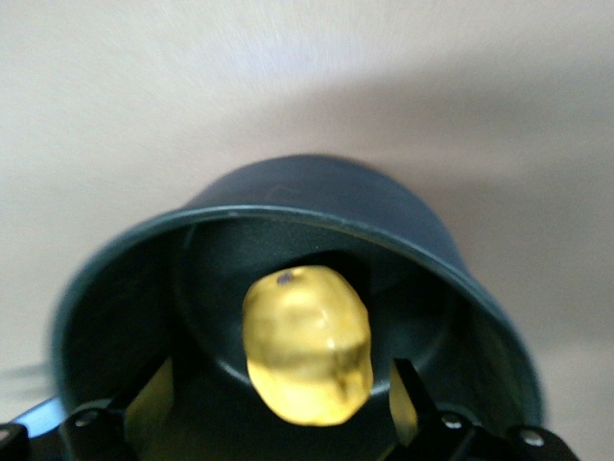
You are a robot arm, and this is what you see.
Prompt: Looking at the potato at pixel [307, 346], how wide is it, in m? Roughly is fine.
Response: 0.06 m

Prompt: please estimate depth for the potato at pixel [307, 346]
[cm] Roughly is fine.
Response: 15 cm

